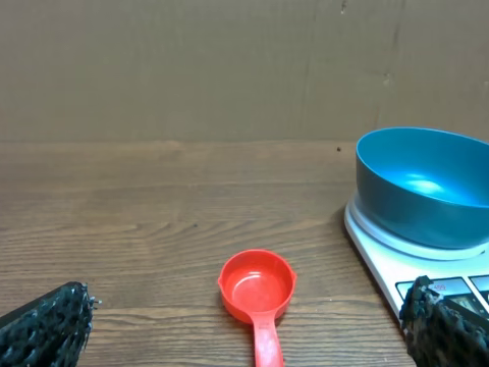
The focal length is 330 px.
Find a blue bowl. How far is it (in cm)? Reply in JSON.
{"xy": [449, 186], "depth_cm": 39.3}
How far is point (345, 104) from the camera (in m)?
0.604
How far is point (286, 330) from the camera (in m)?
0.277
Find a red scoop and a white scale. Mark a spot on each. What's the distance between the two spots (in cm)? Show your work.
Red scoop: at (258, 291), depth ≈ 30.3 cm
White scale: at (480, 294), depth ≈ 29.1 cm
Difference in the image plane ≈ 19.7 cm
Depth difference = 30.3 - 29.1 = 1.2 cm
Total distance = √(difference in the image plane² + depth difference²) = √(19.7² + 1.2²) = 19.7 cm
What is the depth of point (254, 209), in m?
0.427
